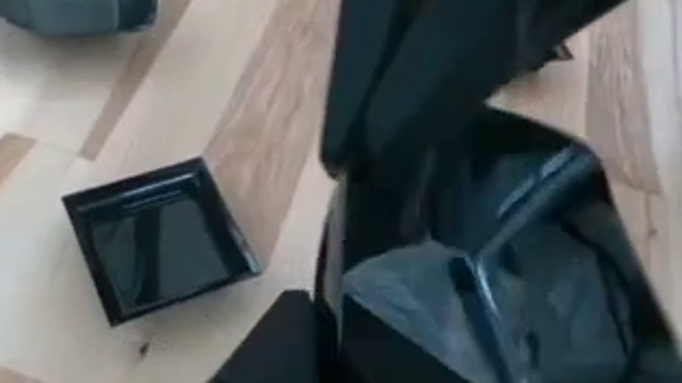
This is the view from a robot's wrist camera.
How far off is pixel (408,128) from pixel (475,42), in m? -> Straight line: 0.017 metres.
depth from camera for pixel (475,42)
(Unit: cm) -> Roughly 11.2 centimetres from the viewpoint.
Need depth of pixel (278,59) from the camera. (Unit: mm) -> Pixel (278,59) sits about 370 millimetres away.
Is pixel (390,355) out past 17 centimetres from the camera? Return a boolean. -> False
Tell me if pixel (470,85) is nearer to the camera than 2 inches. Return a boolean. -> False
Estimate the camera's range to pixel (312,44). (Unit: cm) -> It's 38.3 centimetres away.
